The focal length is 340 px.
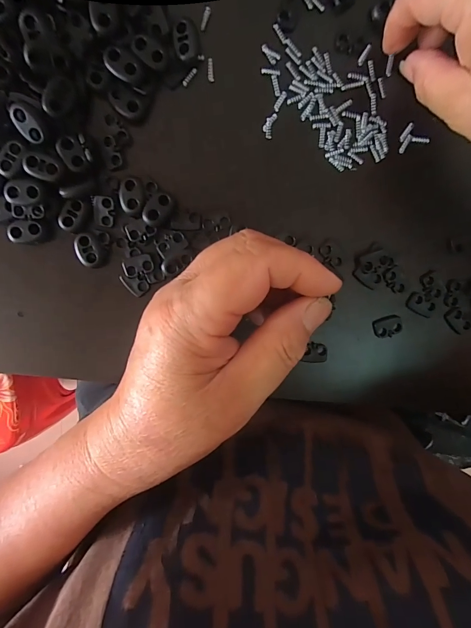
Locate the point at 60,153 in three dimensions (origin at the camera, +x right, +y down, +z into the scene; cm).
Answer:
(-9.7, -8.9, 18.5)

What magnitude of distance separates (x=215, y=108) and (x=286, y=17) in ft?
0.203

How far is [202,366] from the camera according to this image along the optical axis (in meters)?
0.129

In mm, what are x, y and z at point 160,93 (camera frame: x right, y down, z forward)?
(-43, -127, 194)

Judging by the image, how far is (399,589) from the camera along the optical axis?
16.1 cm

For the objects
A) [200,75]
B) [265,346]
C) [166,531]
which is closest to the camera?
[265,346]

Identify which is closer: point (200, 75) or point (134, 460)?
point (134, 460)

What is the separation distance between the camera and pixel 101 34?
0.176 metres

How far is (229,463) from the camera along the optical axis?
0.208m

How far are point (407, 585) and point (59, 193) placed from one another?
270mm

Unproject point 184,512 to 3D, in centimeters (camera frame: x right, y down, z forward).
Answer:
(-2.7, 10.6, 17.9)

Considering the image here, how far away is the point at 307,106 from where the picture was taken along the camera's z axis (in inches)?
7.83

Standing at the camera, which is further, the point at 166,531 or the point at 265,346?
the point at 166,531

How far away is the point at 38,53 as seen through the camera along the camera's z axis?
0.170 metres

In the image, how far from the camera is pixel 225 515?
177 millimetres

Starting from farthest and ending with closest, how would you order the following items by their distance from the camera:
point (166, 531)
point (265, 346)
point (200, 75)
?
point (200, 75) > point (166, 531) > point (265, 346)

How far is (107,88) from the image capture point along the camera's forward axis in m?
0.186

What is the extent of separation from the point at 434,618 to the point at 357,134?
0.826ft

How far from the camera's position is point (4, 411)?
502 millimetres

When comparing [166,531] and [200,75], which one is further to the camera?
[200,75]

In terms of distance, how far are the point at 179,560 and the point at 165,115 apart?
0.236 m

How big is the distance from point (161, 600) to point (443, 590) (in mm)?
129

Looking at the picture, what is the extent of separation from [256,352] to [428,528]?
150 millimetres
